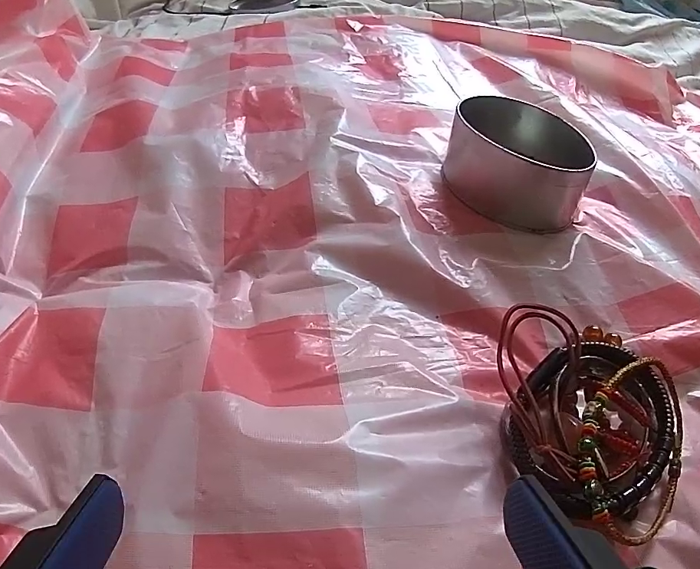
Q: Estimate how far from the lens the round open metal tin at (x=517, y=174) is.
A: About 261 millimeters
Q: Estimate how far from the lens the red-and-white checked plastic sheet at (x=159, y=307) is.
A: About 210 millimeters
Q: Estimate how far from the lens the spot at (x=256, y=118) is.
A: About 328 millimeters
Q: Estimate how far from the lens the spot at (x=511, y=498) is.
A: About 104 millimeters
